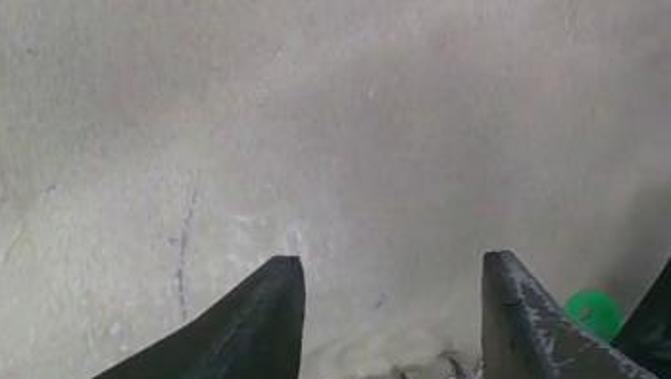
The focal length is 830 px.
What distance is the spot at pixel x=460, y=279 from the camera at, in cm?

Roughly 24.9 centimetres.

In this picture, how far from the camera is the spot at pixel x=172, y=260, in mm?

The spot at pixel x=172, y=260 sits about 214 millimetres away.

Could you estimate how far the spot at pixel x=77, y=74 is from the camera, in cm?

The depth is 19.6 centimetres.

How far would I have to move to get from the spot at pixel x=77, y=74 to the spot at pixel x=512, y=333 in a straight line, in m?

I get 0.130 metres.

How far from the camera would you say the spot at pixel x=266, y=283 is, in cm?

Somewhere near 12.4 centimetres.

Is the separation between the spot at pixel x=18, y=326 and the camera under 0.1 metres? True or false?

False

